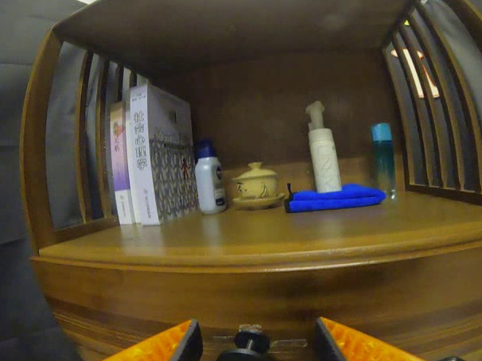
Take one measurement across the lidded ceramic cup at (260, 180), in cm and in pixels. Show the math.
Actual span ≈ 6.7 cm
Edges: (235, 180), (276, 180)
Apparent span = 276 - 235 = 41 px
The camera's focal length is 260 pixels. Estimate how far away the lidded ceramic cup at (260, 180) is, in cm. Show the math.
Depth = focal length · actual span / apparent span = 260 · 6.7 / 41 = 42.5 cm
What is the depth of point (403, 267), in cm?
15.6
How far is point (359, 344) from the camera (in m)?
0.108
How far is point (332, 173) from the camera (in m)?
0.433
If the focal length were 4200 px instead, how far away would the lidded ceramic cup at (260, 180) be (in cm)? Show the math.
Depth = focal length · actual span / apparent span = 4200 · 6.7 / 41 = 686.3 cm
